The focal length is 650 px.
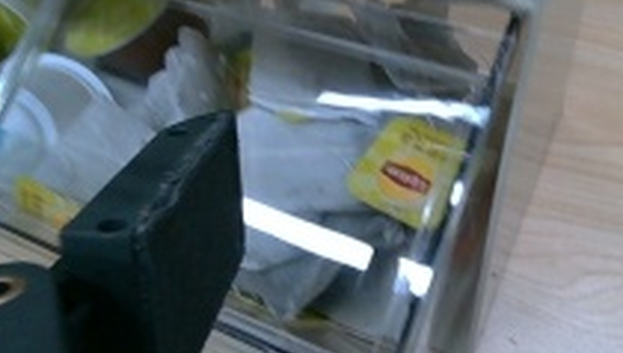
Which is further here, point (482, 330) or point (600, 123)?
point (600, 123)

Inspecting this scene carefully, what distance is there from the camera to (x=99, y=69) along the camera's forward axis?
23.4 cm

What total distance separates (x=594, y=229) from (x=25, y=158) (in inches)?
7.75

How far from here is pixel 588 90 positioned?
282mm

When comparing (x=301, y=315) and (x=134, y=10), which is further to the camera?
(x=134, y=10)

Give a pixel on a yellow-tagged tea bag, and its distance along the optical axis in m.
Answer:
[407, 170], 0.178 m

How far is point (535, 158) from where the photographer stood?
0.731ft

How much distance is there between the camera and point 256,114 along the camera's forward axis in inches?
7.73

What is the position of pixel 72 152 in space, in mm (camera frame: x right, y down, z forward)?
(-69, -7, 199)

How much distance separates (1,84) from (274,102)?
81 millimetres

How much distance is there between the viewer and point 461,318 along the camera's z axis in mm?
211

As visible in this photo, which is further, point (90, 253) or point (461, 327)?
point (461, 327)

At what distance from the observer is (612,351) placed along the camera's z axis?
212mm

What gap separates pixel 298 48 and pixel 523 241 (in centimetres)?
11.4

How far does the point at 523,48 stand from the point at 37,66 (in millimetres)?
162

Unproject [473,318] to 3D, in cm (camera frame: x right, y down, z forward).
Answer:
(5.3, 4.6, 20.7)

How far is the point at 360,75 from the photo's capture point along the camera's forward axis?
20.0cm

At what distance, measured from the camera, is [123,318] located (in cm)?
7.3
